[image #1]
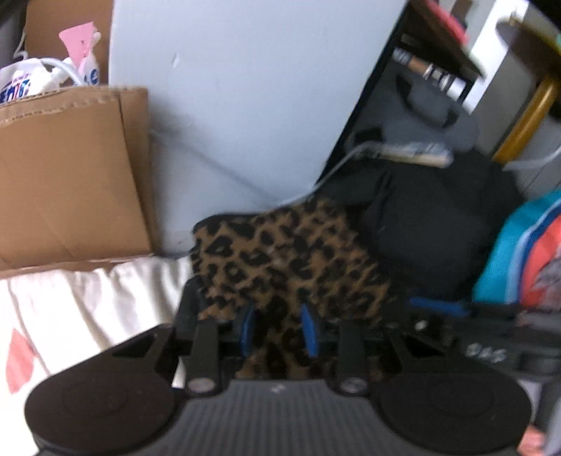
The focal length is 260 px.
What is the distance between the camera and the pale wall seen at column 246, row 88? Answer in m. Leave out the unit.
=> 0.183
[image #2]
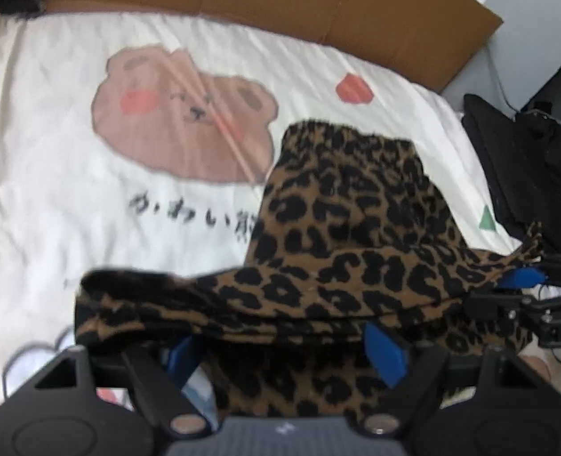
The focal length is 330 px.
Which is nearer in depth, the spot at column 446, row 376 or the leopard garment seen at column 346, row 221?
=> spot at column 446, row 376
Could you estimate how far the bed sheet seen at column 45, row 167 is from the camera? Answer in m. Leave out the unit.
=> 0.218
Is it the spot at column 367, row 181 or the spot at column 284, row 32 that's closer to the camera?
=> spot at column 367, row 181
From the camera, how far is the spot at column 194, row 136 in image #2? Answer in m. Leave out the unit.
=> 0.284
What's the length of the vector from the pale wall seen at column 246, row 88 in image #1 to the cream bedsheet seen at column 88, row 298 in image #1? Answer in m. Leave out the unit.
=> 0.281
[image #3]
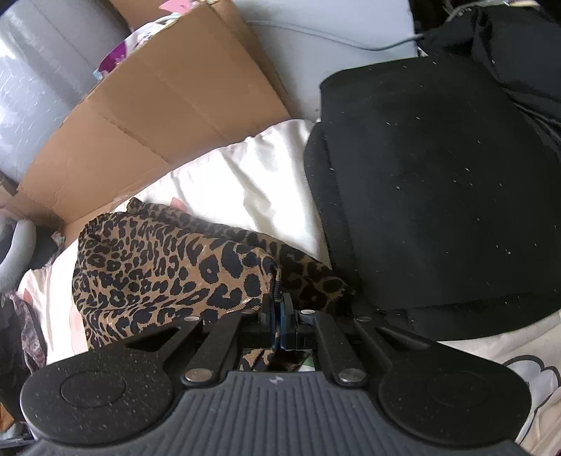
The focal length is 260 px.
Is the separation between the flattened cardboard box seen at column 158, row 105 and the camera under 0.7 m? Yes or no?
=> Yes
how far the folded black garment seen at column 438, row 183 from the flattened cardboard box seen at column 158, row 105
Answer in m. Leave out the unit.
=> 0.363
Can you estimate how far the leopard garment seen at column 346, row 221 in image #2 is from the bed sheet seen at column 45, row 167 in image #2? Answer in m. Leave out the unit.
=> 0.245
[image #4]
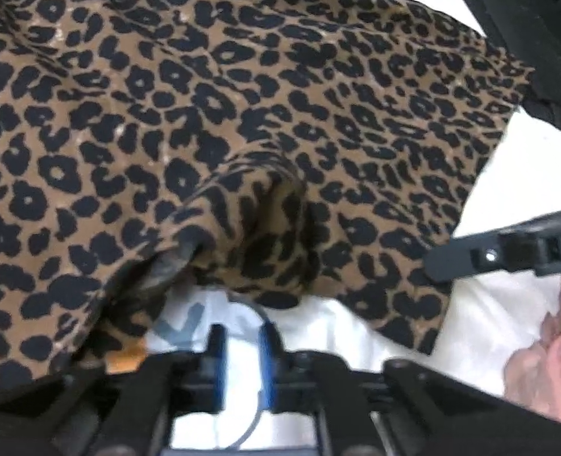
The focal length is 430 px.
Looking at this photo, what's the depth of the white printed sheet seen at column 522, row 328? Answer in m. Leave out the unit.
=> 0.235
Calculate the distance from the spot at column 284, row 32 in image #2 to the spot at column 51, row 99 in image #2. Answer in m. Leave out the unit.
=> 0.370
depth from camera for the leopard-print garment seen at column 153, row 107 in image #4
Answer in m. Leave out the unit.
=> 0.217
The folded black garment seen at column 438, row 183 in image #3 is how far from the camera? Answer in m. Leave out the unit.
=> 0.185
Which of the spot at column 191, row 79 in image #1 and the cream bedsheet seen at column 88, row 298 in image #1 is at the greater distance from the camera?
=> cream bedsheet seen at column 88, row 298 in image #1
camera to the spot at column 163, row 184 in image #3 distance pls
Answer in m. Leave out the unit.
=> 0.397
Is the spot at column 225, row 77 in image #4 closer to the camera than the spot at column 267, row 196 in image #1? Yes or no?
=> Yes
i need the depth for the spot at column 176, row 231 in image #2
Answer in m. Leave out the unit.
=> 0.233
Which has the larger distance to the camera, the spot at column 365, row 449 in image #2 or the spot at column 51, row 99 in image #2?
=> spot at column 51, row 99 in image #2
